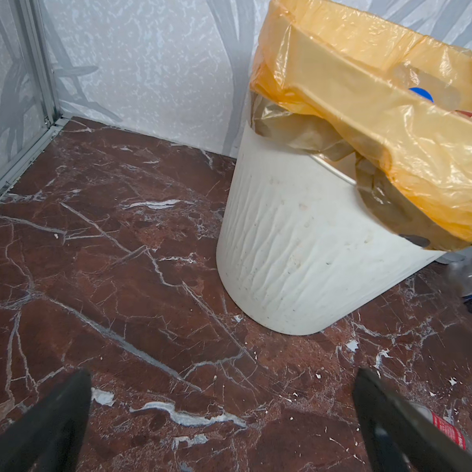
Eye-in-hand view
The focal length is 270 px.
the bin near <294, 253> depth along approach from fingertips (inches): 6.1
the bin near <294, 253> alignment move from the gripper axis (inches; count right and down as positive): (2.8, 1.5)
